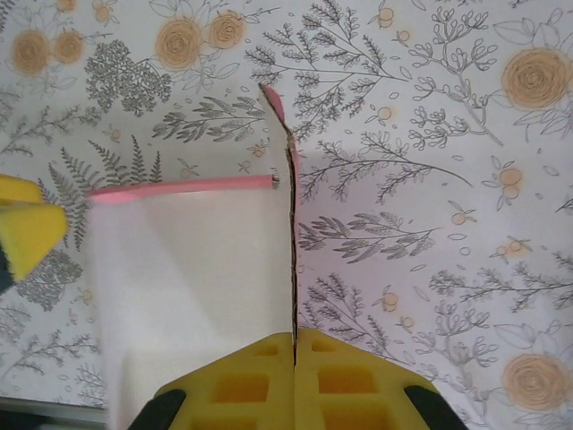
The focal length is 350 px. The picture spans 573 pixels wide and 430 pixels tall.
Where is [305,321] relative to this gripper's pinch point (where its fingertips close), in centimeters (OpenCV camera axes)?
(1.1, 4.5, 17.3)

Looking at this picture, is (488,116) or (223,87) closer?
(488,116)

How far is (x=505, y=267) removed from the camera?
0.770 feet

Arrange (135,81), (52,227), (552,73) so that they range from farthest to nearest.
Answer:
(135,81) > (552,73) > (52,227)

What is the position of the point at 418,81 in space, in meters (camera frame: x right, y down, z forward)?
(0.090, -0.092, 0.242)

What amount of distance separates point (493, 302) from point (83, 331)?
13.21 inches

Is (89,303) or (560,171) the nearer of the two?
(560,171)

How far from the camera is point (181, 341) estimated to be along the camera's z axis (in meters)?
0.275

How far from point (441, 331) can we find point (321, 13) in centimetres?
24.4

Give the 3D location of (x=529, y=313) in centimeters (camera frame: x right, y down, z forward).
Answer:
(16.2, 6.7, 23.2)

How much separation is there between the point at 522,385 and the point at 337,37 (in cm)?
27.5

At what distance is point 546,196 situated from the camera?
0.747 ft

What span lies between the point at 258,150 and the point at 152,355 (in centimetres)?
18.7

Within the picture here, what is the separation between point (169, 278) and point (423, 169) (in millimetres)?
207

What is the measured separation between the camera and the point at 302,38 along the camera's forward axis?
0.258 metres

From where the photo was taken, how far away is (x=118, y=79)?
293 mm

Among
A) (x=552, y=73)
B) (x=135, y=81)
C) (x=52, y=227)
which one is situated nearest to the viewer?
(x=52, y=227)

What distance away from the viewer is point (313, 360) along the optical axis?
0.245 feet

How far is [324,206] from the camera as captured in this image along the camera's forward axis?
260mm

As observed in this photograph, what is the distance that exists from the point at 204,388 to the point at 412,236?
21.1 cm

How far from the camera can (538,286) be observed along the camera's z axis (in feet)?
0.757

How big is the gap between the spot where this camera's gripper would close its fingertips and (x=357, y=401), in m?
0.036

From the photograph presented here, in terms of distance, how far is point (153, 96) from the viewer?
286 millimetres

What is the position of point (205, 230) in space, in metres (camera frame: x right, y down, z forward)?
(-0.063, 0.012, 0.266)

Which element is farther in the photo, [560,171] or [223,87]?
[223,87]

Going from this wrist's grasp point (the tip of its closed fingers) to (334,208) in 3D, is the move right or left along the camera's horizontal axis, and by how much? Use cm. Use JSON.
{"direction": "right", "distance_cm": 3.2}

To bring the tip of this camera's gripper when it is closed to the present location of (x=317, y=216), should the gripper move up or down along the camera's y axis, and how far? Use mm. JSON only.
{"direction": "up", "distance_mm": 34}
